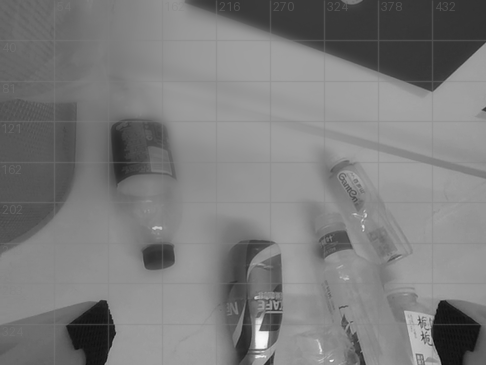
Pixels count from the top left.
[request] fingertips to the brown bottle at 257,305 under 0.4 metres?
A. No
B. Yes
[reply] B. Yes
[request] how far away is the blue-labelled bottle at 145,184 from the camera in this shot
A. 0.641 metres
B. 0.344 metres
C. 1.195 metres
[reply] B. 0.344 metres
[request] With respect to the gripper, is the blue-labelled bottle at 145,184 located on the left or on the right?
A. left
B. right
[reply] A. left
